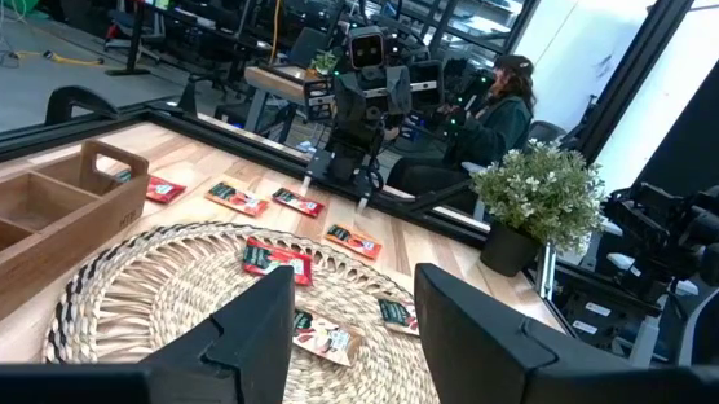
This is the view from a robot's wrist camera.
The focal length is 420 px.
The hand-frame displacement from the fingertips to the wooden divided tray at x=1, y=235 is 249 millimeters to the left, 67 millimeters down and 189 millimeters forward.
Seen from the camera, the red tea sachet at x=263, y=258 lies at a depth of 450 millimeters.
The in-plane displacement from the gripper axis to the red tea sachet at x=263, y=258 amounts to 72 millimeters to the left and 144 millimeters down.
